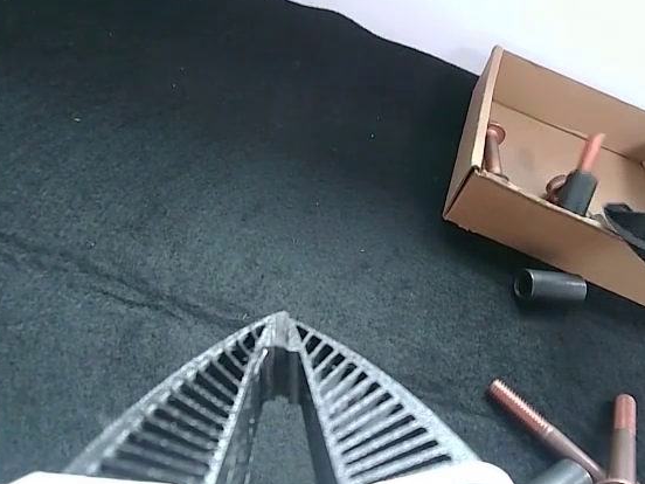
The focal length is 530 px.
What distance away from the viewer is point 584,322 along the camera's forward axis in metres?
0.35

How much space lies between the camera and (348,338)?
0.29 meters

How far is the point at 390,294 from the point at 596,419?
135 millimetres

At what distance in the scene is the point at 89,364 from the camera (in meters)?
0.25

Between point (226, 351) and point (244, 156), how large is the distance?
28.7cm

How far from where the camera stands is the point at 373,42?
0.58 m

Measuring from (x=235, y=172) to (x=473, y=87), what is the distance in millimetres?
309

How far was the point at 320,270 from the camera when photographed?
322 mm

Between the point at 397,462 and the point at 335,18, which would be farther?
the point at 335,18

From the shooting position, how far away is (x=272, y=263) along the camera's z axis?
1.041ft

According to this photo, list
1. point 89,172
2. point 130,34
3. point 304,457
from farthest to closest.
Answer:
point 130,34 > point 89,172 > point 304,457

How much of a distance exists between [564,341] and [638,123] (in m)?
0.30

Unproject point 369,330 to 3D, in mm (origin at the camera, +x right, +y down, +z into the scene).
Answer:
(27, 51, 301)

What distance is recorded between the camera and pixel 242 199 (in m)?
0.35

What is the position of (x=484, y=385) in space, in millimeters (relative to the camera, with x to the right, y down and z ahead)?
(92, 81, 295)

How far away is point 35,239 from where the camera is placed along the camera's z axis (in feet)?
0.98

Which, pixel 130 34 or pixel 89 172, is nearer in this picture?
pixel 89 172
